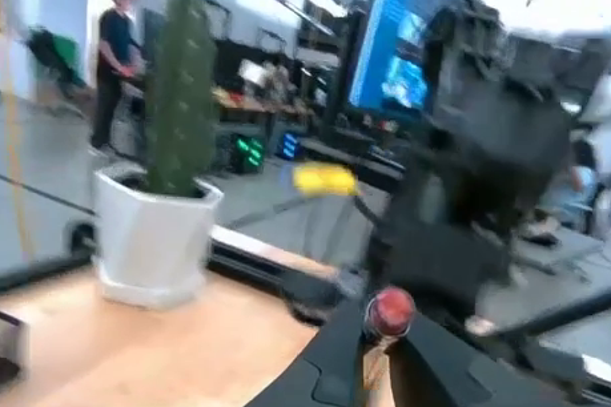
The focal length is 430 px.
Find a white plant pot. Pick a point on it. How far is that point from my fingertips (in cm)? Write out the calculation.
Where the fingertips would meet: at (369, 315), depth ≈ 11.0 cm
White plant pot: at (153, 228), depth ≈ 47.3 cm
Forward = object depth - fingertip depth = 47.3 - 11.0 = 36.3 cm
Right of the fingertips ≈ -20.3 cm
Down from the fingertips ≈ -3.2 cm
Straight-line distance = √(forward² + right² + down²) = √(36.3² + (-20.3)² + (-3.2)²) = 41.7 cm
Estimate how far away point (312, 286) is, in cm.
27.9
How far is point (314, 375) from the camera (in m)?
0.068
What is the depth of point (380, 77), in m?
1.175
